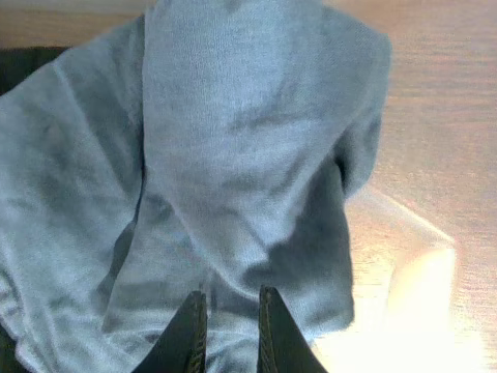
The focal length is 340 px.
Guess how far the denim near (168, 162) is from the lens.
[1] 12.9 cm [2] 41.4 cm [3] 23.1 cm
1
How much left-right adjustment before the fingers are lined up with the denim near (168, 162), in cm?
left 2.0 cm
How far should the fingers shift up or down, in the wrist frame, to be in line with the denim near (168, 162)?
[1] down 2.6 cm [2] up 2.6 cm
2
